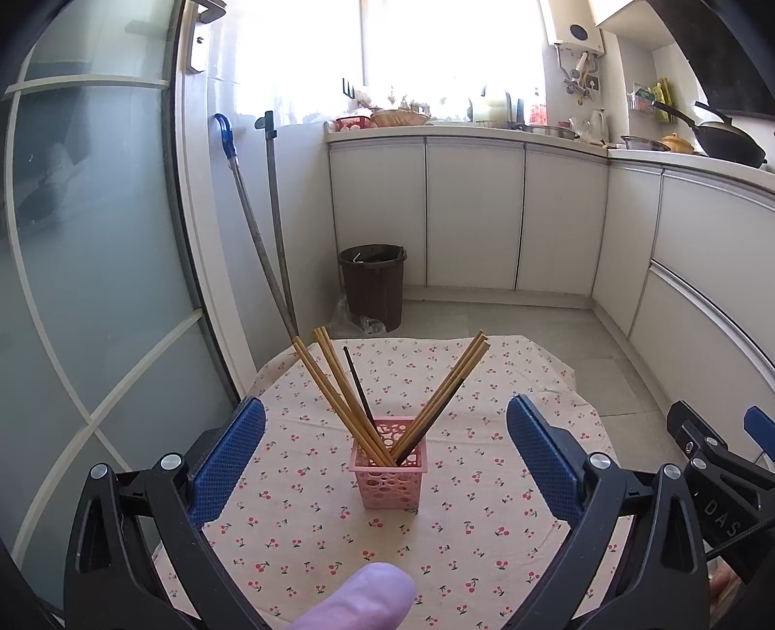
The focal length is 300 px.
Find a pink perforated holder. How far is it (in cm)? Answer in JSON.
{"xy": [386, 488], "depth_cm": 28.4}
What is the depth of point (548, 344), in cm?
103.3
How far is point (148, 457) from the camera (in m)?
0.268
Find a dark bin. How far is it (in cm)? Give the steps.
Pixel: (372, 270)
Edge pixels: (344, 284), (402, 288)
Size in pixels = sqrt((402 - 344)**2 + (288 - 284)**2) = 58 px
True size ~ 21.6 cm
Distance = focal length * true size / size in pixels = 300 * 21.6 / 58 = 111.7 cm
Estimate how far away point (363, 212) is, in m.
1.210
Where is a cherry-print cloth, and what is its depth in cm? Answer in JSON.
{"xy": [294, 528], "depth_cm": 28.3}
